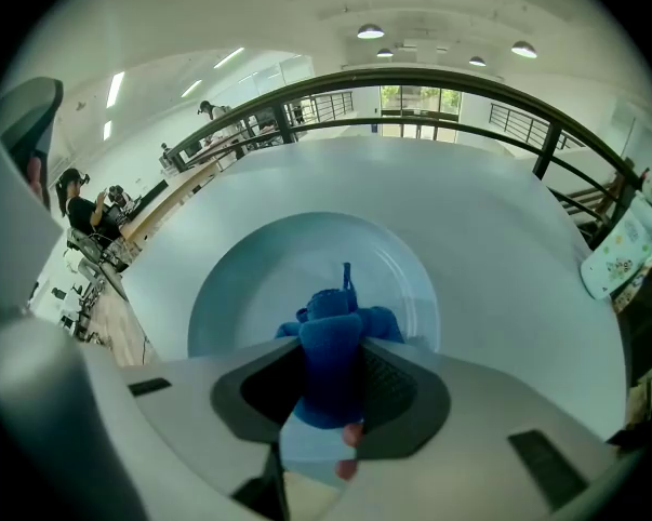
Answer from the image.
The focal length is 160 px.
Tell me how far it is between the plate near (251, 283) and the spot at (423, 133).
8504 mm or so.
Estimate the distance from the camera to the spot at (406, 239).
I'd estimate 207 mm.
